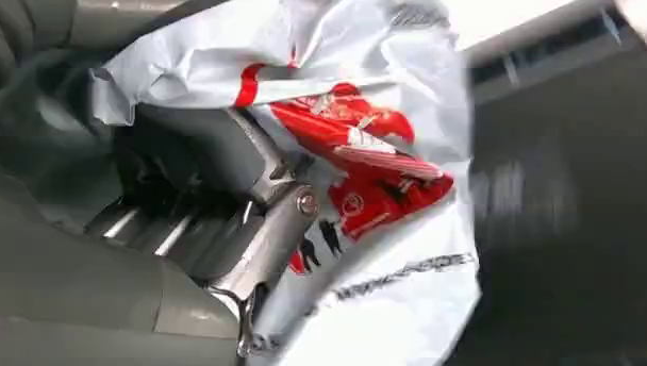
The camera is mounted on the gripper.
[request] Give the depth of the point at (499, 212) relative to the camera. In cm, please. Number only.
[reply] 19.7
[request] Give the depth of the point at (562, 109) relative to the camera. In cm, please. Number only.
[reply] 21.1
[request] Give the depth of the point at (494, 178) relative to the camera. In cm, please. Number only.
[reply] 20.9
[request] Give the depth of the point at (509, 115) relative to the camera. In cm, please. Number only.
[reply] 22.5
